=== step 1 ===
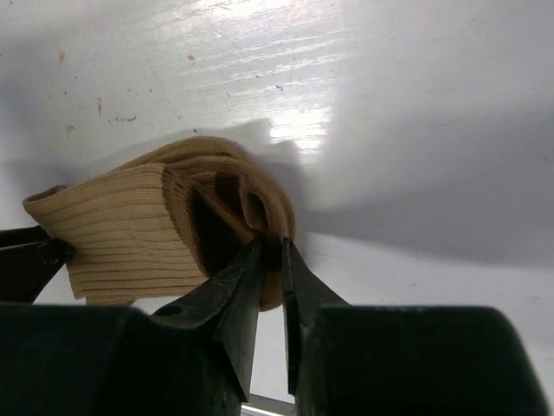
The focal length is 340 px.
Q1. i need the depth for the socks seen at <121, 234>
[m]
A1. ~0.180 m

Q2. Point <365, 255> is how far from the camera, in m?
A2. ~0.157 m

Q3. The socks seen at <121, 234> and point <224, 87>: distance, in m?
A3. ~0.097 m

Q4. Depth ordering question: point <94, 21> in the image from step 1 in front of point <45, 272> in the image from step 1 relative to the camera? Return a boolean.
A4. true

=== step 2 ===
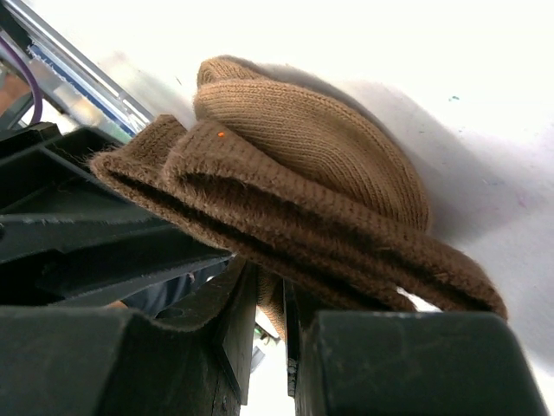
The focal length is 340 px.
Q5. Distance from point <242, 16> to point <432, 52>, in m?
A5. ~0.040 m

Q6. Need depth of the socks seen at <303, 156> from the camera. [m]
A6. ~0.076 m

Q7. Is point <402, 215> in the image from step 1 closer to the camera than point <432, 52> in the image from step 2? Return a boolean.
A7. false

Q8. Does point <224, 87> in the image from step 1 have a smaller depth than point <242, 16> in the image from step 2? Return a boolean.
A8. false

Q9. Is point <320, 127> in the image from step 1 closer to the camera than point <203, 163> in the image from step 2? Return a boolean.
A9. false

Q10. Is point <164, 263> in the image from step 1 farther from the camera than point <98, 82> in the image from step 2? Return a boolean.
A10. false

